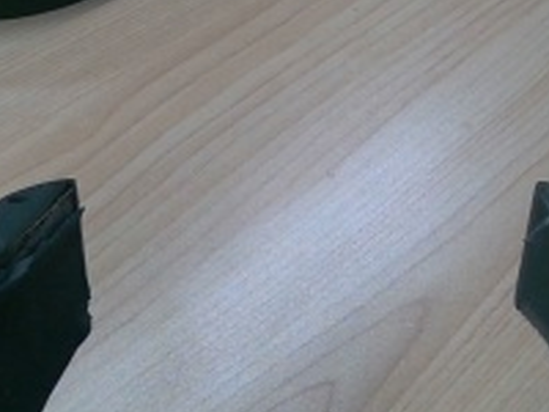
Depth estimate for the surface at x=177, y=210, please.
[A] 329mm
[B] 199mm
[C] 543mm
B
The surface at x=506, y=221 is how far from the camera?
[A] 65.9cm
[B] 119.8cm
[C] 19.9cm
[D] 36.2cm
C
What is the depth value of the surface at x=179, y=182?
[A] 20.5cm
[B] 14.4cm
A
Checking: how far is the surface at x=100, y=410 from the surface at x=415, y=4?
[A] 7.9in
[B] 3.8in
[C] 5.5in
A
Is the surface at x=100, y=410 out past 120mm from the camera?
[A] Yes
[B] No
A
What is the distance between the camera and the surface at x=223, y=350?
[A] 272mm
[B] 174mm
B
